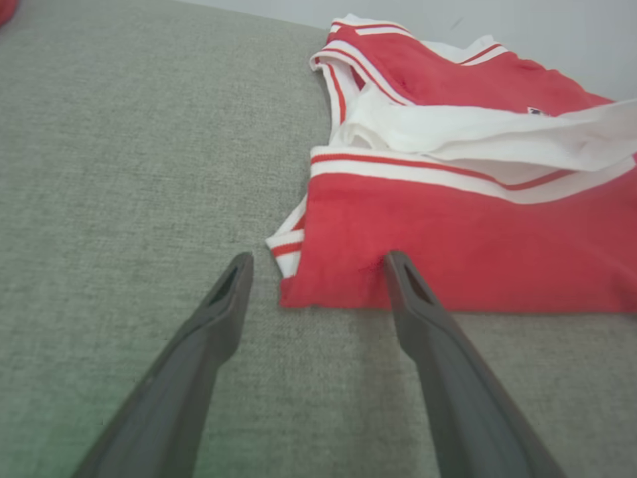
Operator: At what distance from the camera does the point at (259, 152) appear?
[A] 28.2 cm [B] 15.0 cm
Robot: [B]
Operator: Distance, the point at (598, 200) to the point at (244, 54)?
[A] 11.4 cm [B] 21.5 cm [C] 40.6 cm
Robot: [B]
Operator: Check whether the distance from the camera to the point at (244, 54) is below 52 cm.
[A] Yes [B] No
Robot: [A]
